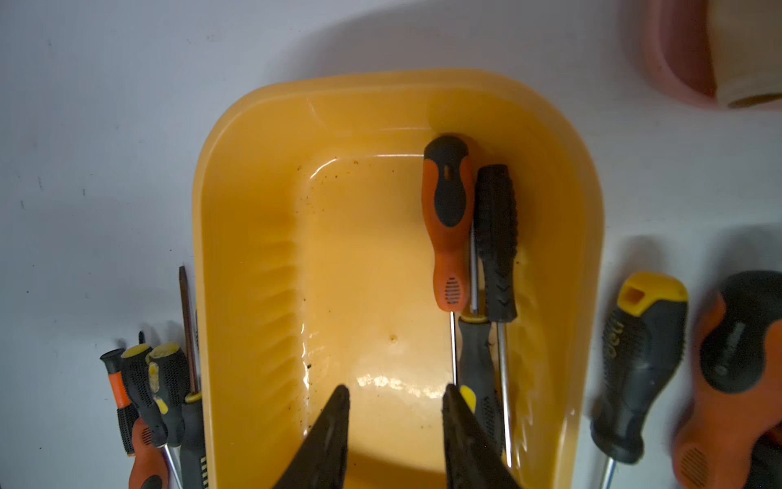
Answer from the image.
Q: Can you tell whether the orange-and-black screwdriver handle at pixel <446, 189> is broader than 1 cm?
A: yep
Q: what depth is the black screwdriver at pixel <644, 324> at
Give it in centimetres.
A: About 12 cm from the camera.
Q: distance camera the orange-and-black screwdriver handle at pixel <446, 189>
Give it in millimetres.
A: It's roughly 130 mm from the lens.
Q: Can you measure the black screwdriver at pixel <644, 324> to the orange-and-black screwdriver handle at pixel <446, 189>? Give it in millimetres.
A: They're about 103 mm apart.
